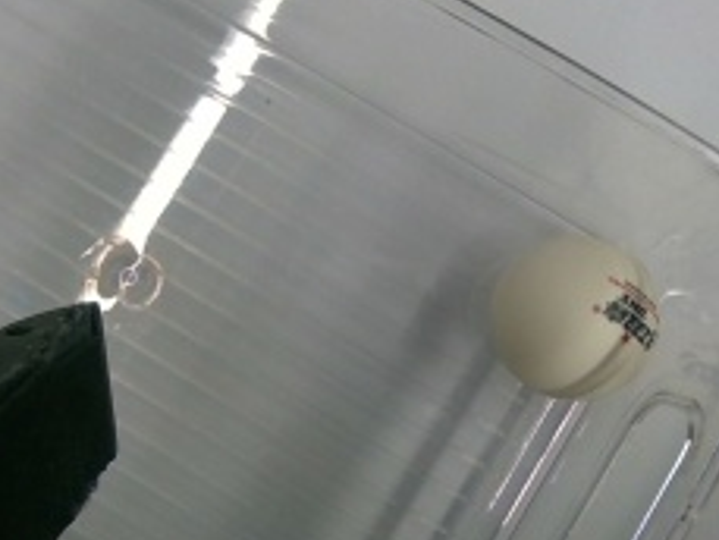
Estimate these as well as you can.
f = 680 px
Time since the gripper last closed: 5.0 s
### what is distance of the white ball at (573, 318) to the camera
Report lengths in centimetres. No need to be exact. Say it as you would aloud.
fifteen centimetres

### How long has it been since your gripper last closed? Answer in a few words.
5.0 seconds

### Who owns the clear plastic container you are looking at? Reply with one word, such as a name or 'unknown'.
Unknown

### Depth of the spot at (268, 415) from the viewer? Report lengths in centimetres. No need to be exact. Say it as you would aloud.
nineteen centimetres

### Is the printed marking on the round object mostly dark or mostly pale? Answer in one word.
Dark

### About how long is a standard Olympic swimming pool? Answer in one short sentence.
An Olympic swimming pool is 50 metres long.

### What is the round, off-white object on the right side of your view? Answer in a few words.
A ping pong ball

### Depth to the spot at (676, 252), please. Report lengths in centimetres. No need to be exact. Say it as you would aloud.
nineteen centimetres

